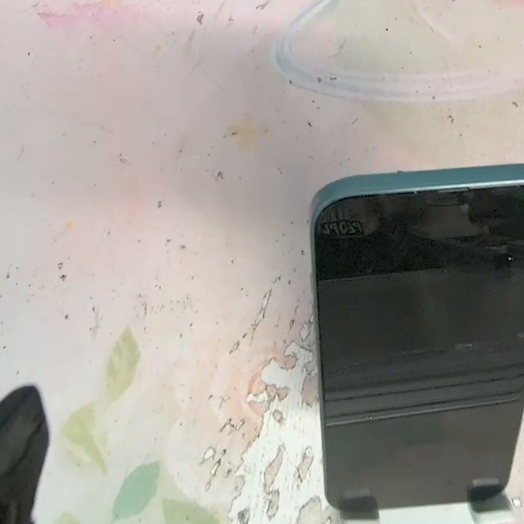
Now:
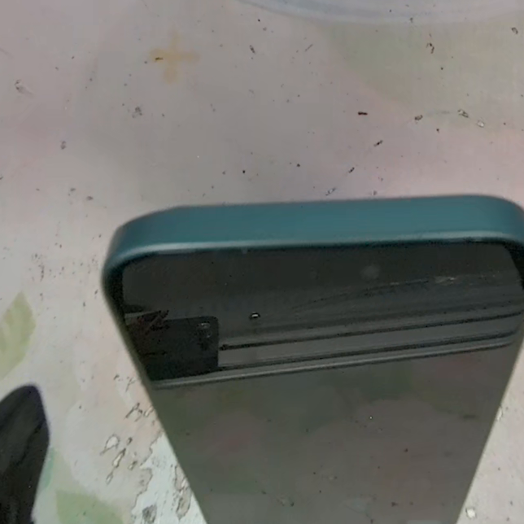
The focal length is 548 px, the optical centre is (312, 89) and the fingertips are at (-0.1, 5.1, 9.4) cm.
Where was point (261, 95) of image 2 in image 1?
[319, 160]
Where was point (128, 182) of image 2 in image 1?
[214, 233]
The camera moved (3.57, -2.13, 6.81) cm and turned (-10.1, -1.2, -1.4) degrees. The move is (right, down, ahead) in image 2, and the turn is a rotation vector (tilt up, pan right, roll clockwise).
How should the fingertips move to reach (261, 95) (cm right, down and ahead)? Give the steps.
Same point in image 1: (319, 160)
Lens distortion: small
Corrected for the turn = (319, 160) rotated by (10.1, 1.2, 1.4) degrees = (330, 63)
Disparity in x = 330 - 261 = 69 px
Pixels from centre = 330 - 312 = 18 px
Depth = (focal length × move right - pixels from centre × move ahead) / disparity = (548 × 3.57 - 18 × 6.81) / 69 = (1956.36 - 122.58) / 69 = 1833.78 / 69 = 26.6 cm
Right of the camera = (x - centre x) × depth / focal length = (261 - 312) × 26.6 / 548 = -2.5 cm
Down from the camera = (y - centre y) × depth / focal length = (95 - 89) × 26.6 / 548 = 0.3 cm
Offset = (right, down, depth) - fingertips = (-2.5, 0.3, 26.6) - (-0.1, 5.1, 9.4) = (-2.4, -4.8, 17.2) cm
Between the fingers? no
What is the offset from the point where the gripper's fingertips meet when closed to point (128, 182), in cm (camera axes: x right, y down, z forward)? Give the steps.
Same point in image 1: (214, 233)
Lens distortion: small
Corrected for the turn = (214, 233) rotated by (10.1, 1.2, 1.4) degrees = (226, 131)
Disparity in x = 226 - 128 = 98 px
Pixels from centre = 226 - 312 = -86 px
Depth = (focal length × move right - pixels from centre × move ahead) / disparity = (548 × 3.57 - (-86) × 6.81) / 98 = (1956.36 - (-585.66)) / 98 = 2542.02 / 98 = 25.9 cm
Right of the camera ≈ -8.7 cm
Down from the camera ≈ 4.1 cm
Offset = (right, down, depth) - fingertips = (-8.7, 4.1, 25.9) - (-0.1, 5.1, 9.4) = (-8.6, -1.0, 16.5) cm
Between the fingers? no
